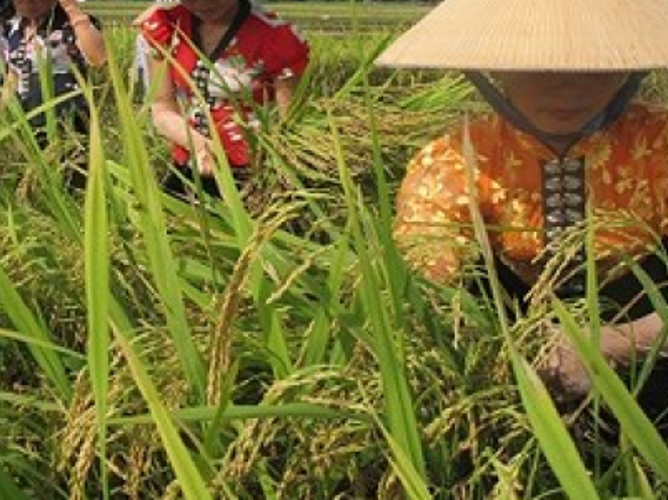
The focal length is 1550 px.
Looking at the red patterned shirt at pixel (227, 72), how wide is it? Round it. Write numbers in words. forty-two centimetres
